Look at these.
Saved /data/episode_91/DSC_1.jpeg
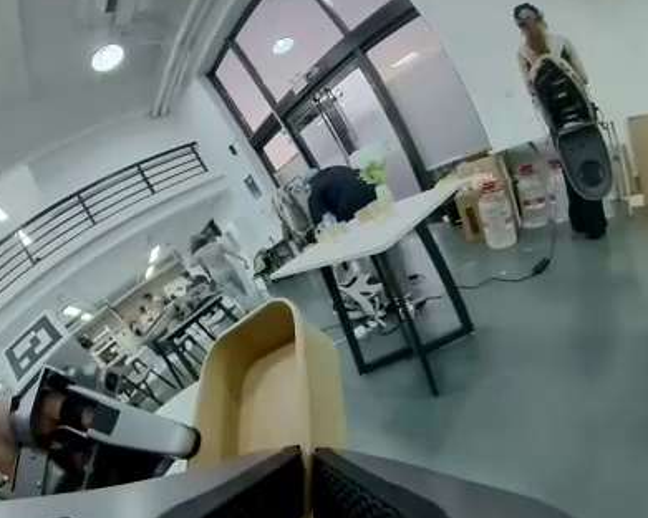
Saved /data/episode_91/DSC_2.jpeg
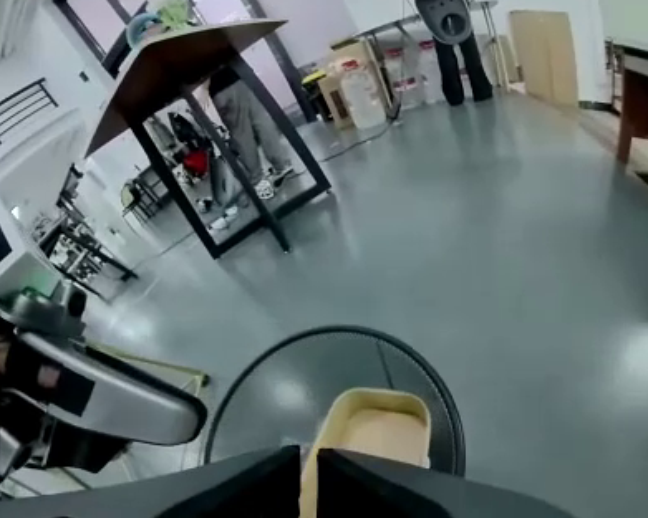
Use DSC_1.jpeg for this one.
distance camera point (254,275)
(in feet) 14.5
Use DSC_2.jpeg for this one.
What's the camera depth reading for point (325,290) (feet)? 2.2
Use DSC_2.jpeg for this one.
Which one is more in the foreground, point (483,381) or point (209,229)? point (483,381)
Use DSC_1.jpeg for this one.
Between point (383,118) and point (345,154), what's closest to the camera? point (383,118)
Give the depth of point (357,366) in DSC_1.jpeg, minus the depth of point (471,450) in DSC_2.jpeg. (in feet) 3.0
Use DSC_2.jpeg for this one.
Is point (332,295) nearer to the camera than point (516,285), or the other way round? point (516,285)
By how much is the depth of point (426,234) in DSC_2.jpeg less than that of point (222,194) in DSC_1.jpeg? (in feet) 14.2
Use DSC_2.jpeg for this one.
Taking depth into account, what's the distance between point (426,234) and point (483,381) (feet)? 1.4
